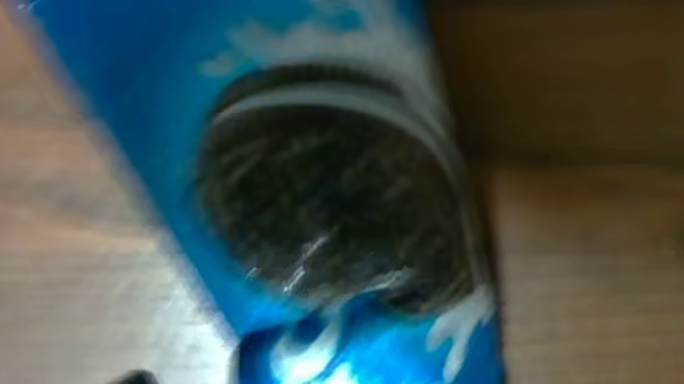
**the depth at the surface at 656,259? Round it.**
4 inches.

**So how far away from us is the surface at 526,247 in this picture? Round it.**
5 inches.

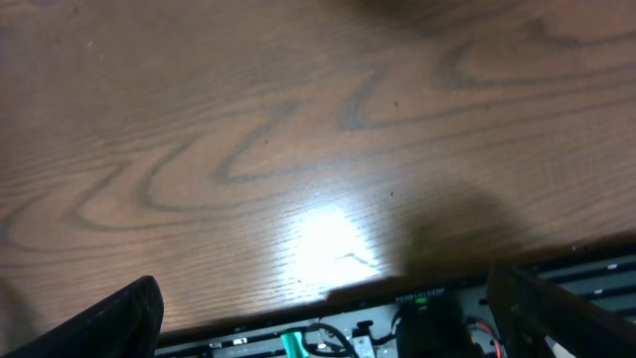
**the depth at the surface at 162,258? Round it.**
14 inches.

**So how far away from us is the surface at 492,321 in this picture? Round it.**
3 inches.

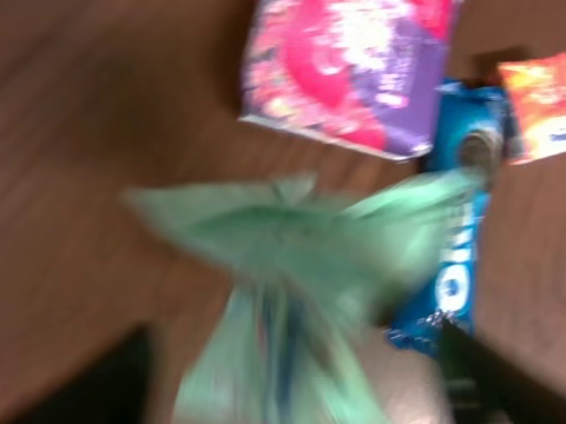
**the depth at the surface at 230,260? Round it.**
10 inches.

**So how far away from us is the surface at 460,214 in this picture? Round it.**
10 inches.

